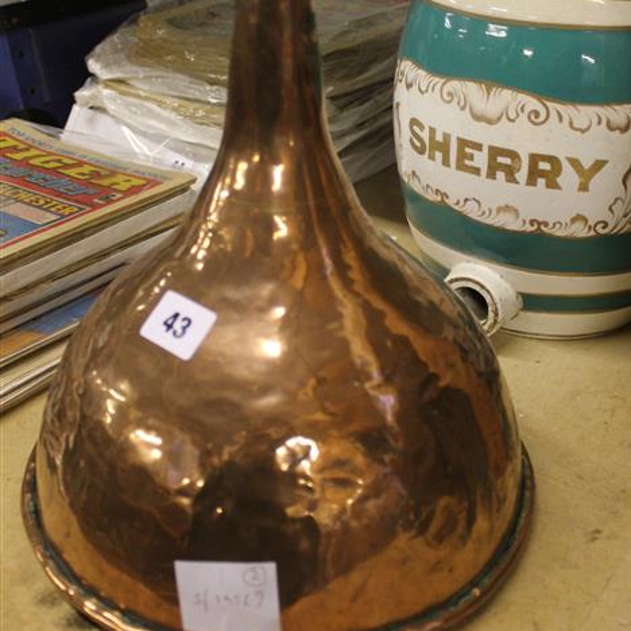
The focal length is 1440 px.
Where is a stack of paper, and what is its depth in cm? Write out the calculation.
Pixel: (194, 68)
Endpoints: (78, 92), (397, 49)
Apparent size = √((397 − 78)² + (92 − 49)²) = 322 px
Real size ≈ 29.4 cm
Depth = focal length × real size ÷ apparent size = 1440 × 29.4 ÷ 322 = 131.5 cm
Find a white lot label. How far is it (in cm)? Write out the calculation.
Pixel: (228, 597)
Endpoints: (178, 589), (279, 606)
Apparent size = √((279 − 178)² + (606 − 589)²) = 102 px
Real size ≈ 5.2 cm
Depth = focal length × real size ÷ apparent size = 1440 × 5.2 ÷ 102 = 73.4 cm
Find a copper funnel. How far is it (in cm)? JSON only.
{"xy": [277, 403], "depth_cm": 72.7}
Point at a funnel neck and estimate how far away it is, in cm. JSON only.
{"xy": [273, 73], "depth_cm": 72.7}
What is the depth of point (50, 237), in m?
1.004
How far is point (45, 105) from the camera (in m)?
1.439
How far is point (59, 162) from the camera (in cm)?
115.2
